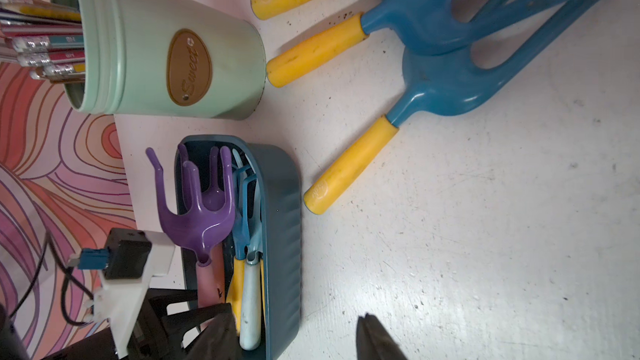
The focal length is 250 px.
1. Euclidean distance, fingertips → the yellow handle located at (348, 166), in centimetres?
Close to 13.6 centimetres.
